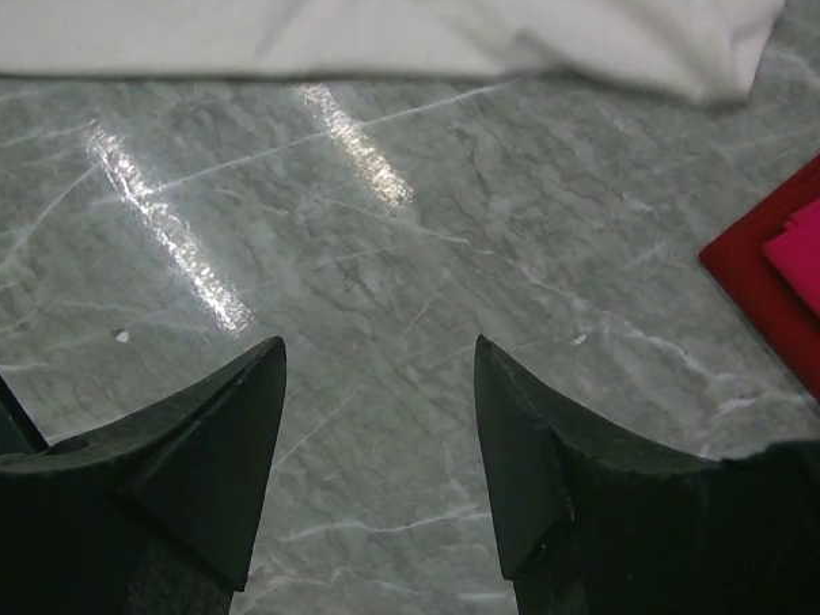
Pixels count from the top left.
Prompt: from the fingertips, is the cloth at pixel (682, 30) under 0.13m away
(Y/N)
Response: N

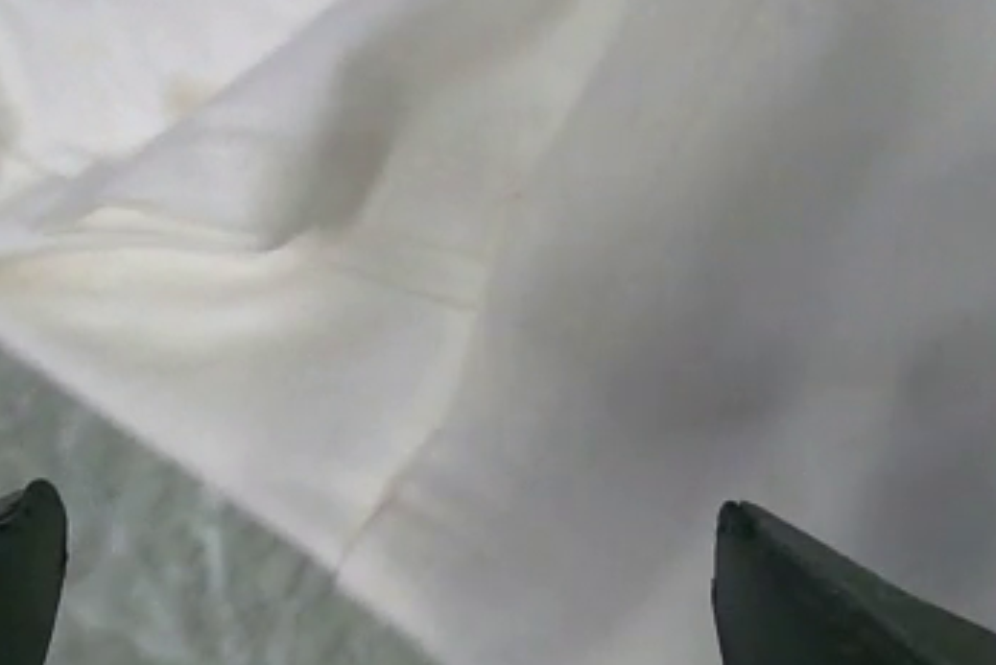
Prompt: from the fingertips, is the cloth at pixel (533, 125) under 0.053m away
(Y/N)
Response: N

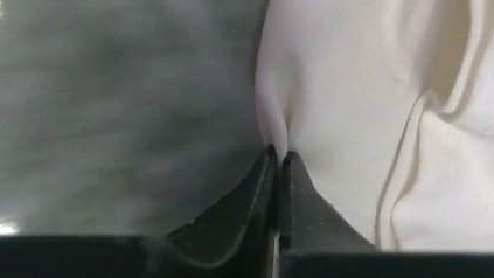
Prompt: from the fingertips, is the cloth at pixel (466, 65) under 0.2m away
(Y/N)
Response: Y

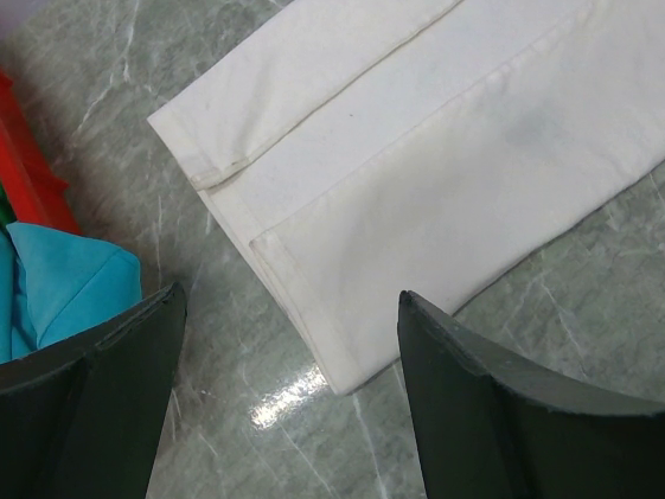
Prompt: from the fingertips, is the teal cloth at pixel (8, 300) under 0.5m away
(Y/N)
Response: Y

